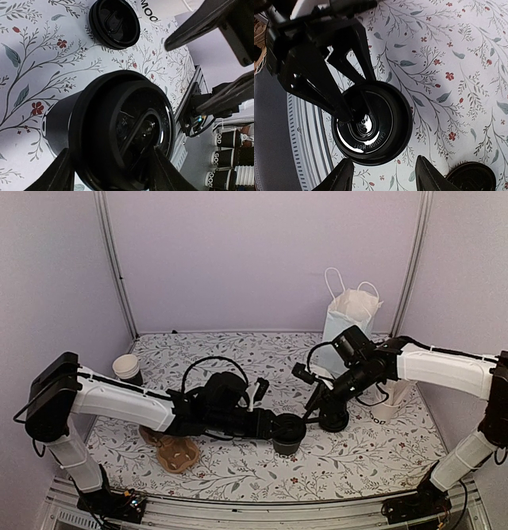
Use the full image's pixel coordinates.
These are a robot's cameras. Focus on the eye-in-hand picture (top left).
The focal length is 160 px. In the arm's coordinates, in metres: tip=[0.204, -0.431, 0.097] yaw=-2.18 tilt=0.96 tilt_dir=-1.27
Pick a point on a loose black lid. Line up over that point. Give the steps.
Loose black lid: pixel (114, 21)
Going straight down, the gripper lands at: (110, 156)
Error right in the picture ~ 0.085 m
Error up in the picture ~ 0.172 m
Picture right, in the arm's axes = (cos(yaw), sin(yaw)) = (cos(-2.18), sin(-2.18)) = (-0.572, -0.820)
Picture up, in the arm's axes = (-sin(yaw), cos(yaw)) = (0.820, -0.572)
Move = error right * picture right + error up * picture up = 0.085 * (-0.572, -0.820) + 0.172 * (0.820, -0.572) = (0.092, -0.168) m
Goal = tip + move = (0.204, -0.431) + (0.092, -0.168) = (0.296, -0.599) m
Length of the move = sqrt(0.092**2 + (-0.168)**2) = 0.192 m
Lined up before the move (within 0.02 m)? 0.192 >= 0.02, so no
